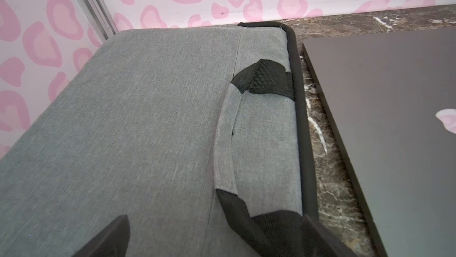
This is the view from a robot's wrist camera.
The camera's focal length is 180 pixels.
Looking down the gripper's axis, the fingertips are behind the grey laptop by 14cm.
The end effector points straight at the grey laptop after shifting 21cm to the right and 4cm up.
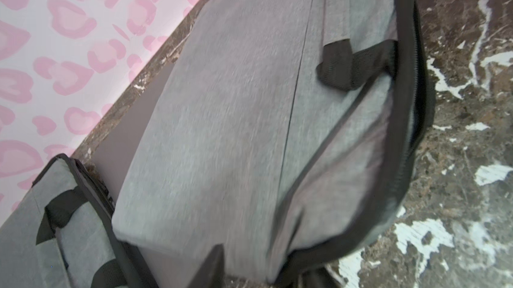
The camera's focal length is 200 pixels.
Looking down the gripper's axis, the fingertips are behind the grey fabric bag at (x=285, y=53) by 12cm.
The end effector points straight at the grey fabric bag at (x=285, y=53) after shifting 2cm to the right and 7cm up.
